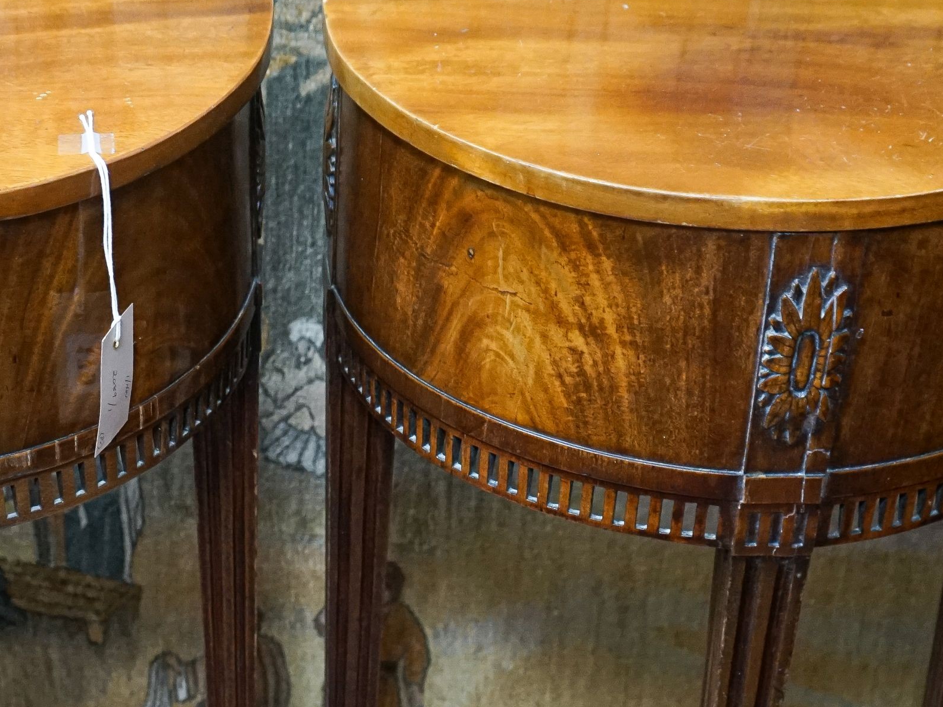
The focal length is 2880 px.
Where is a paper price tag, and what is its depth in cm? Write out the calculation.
Location: (117, 378)
Endpoints: (104, 449), (127, 305)
Apparent span = sqrt((127 - 104)^2 + (449 - 305)^2) = 146 px
Physical span ≈ 7.3 cm
Depth = focal length * physical span / apparent span = 2880 * 7.3 / 146 = 144.0 cm
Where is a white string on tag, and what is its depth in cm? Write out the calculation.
Location: (104, 212)
Endpoints: (88, 108), (117, 346)
Apparent span = sqrt((117 - 88)^2 + (346 - 108)^2) = 240 px
Physical span ≈ 11.5 cm
Depth = focal length * physical span / apparent span = 2880 * 11.5 / 240 = 138.0 cm
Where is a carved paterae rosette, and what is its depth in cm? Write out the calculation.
Location: (805, 355)
Endpoints: (785, 444), (824, 269)
Apparent span = sqrt((824 - 785)^2 + (444 - 269)^2) = 179 px
Physical span ≈ 8.5 cm
Depth = focal length * physical span / apparent span = 2880 * 8.5 / 179 = 136.8 cm
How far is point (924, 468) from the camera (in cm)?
141.3
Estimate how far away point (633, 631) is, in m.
1.89
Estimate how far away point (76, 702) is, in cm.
193.5
